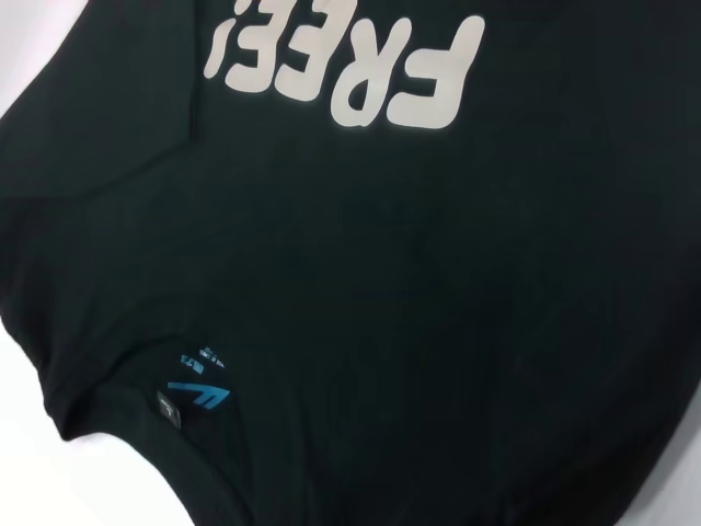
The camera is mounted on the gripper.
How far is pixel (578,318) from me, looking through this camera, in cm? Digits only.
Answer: 20.9
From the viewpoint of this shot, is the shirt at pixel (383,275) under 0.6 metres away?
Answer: yes
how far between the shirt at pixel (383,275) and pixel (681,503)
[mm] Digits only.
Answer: 126
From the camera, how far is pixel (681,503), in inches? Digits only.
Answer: 7.1
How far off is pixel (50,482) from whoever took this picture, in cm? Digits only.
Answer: 36.7
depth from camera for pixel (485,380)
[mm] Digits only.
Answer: 223
